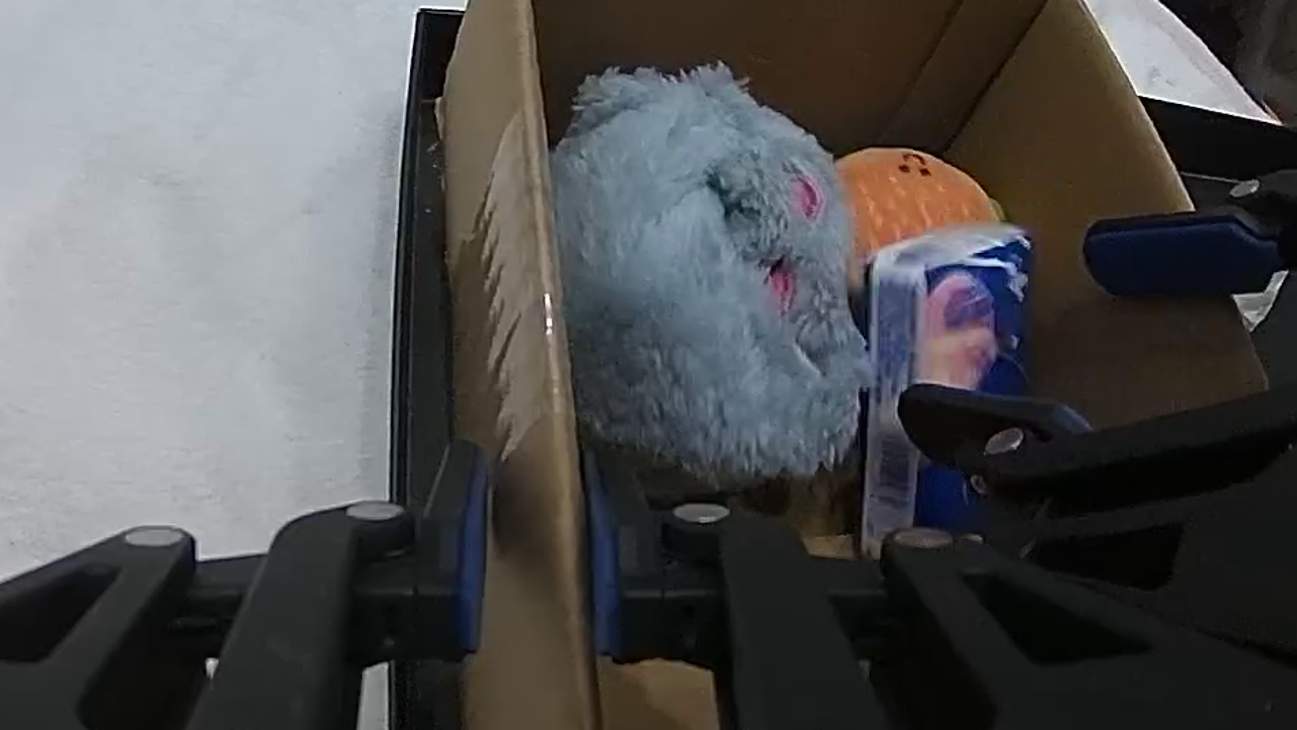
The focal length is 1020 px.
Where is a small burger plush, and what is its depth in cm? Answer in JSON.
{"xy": [916, 189], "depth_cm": 26.4}
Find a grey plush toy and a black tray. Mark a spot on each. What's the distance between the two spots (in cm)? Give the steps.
Grey plush toy: at (690, 298), depth ~ 18.9 cm
Black tray: at (417, 271), depth ~ 24.2 cm
Gap in the image plane ~ 5.7 cm
Depth gap = 24.2 - 18.9 = 5.3 cm
Distance = sqrt(gap in the image plane**2 + depth gap**2) = sqrt(5.7**2 + 5.3**2) = 7.8 cm
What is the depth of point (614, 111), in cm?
22.1
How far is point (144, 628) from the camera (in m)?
0.079
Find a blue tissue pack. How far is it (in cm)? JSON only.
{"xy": [950, 326], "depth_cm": 21.6}
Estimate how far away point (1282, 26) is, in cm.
62.4
